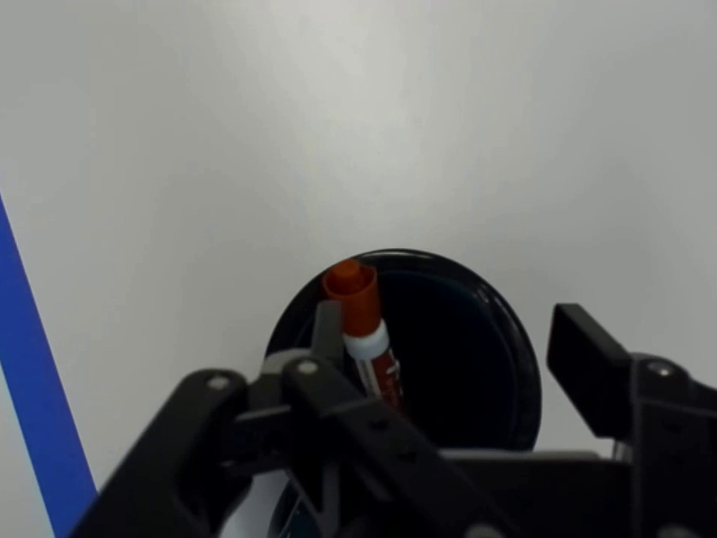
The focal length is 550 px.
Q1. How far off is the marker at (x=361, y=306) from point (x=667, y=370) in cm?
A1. 9.5

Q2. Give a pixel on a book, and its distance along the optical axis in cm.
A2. No book visible.

